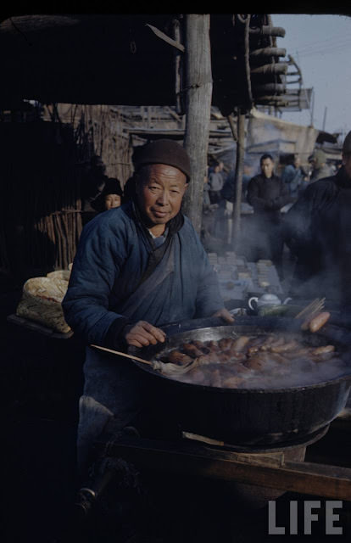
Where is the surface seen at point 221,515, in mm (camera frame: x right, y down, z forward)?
(278, 1465, 2461)

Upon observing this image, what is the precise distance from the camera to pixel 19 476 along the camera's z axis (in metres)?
3.46

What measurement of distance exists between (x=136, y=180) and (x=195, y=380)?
1349 millimetres

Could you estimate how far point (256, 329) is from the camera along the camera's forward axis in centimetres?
271

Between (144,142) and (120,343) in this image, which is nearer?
(120,343)

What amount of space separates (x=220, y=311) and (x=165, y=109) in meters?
21.9

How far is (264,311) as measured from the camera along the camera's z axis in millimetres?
3234

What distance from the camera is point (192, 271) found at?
2.94 meters

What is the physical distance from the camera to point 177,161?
252 centimetres

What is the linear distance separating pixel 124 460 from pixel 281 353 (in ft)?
3.41

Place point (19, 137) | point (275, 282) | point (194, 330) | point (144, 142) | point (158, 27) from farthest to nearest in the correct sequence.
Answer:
point (144, 142), point (19, 137), point (275, 282), point (158, 27), point (194, 330)

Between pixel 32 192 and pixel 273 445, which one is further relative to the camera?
pixel 32 192

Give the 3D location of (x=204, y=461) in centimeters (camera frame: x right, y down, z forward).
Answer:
(14, 92, 198)

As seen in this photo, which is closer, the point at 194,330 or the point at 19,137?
the point at 194,330

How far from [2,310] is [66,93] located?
3.96 m

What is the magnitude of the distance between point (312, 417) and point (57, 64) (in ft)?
20.0

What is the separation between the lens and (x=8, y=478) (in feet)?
11.2

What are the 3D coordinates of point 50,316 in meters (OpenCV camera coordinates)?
(-1.50, 0.53, 4.90)

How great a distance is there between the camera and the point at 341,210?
12.9 ft

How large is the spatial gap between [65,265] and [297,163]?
35.7 feet

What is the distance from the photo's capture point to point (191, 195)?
4273 mm

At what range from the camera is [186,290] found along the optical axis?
9.54ft

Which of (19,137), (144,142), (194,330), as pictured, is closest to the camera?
(194,330)
